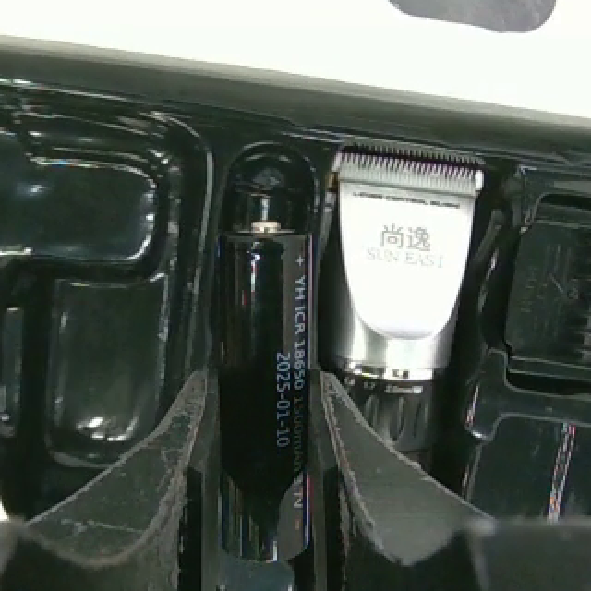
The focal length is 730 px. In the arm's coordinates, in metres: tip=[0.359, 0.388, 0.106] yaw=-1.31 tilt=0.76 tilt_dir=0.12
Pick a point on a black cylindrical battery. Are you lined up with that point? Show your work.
Black cylindrical battery: at (266, 270)
Going straight down, the gripper lands at: (268, 392)
Gap right in the picture: about -0.001 m
Gap up in the picture: about 0.026 m
Picture right, in the arm's axes = (cos(yaw), sin(yaw)) = (cos(-1.31), sin(-1.31)) = (0.258, -0.966)
Picture up, in the arm's axes = (-sin(yaw), cos(yaw)) = (0.966, 0.258)
Move = gap right * picture right + gap up * picture up = -0.001 * (0.258, -0.966) + 0.026 * (0.966, 0.258) = (0.025, 0.008) m
New position = tip + move = (0.359, 0.388) + (0.025, 0.008) = (0.384, 0.396) m
Distance to move = sqrt(0.025^2 + 0.008^2) = 0.026 m
Lined up (within 0.02 m)? 0.026 >= 0.02, so no
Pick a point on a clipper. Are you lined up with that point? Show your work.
Clipper: at (398, 253)
Going straight down, the gripper lands at: (268, 392)
Gap right in the picture: about 0.041 m
Gap up in the picture: about 0.025 m
Picture right, in the arm's axes = (cos(yaw), sin(yaw)) = (cos(-1.31), sin(-1.31)) = (0.258, -0.966)
Picture up, in the arm's axes = (-sin(yaw), cos(yaw)) = (0.966, 0.258)
Move = gap right * picture right + gap up * picture up = 0.041 * (0.258, -0.966) + 0.025 * (0.966, 0.258) = (0.035, -0.033) m
New position = tip + move = (0.359, 0.388) + (0.035, -0.033) = (0.394, 0.355) m
Distance to move = sqrt(0.035^2 + (-0.033)^2) = 0.048 m
Lined up (within 0.02 m)? 0.048 >= 0.02, so no
